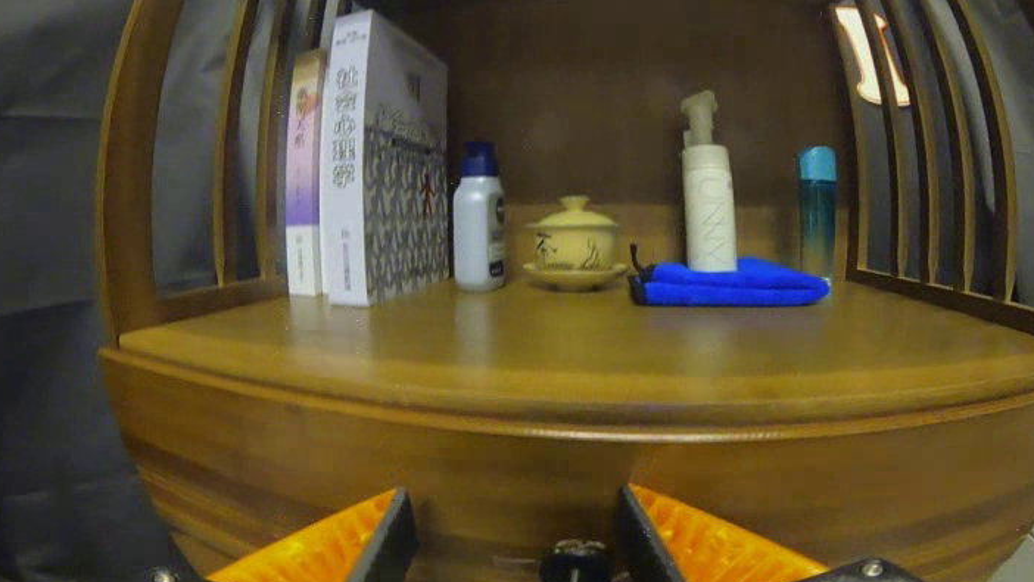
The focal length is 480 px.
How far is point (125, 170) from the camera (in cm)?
20.6
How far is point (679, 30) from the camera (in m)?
0.43
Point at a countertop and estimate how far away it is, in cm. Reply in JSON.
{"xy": [586, 351], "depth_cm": 21.2}
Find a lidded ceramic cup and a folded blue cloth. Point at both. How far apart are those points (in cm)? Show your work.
Lidded ceramic cup: at (575, 245), depth ≈ 36.6 cm
Folded blue cloth: at (732, 285), depth ≈ 30.6 cm
Difference across the image ≈ 10.9 cm
Depth difference = 36.6 − 30.6 = 6.0 cm
Distance = √(difference across the image² + depth difference²) = √(10.9² + 6.0²) = 12.4 cm
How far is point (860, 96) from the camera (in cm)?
35.7
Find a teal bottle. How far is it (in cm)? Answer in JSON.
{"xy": [818, 208], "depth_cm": 34.9}
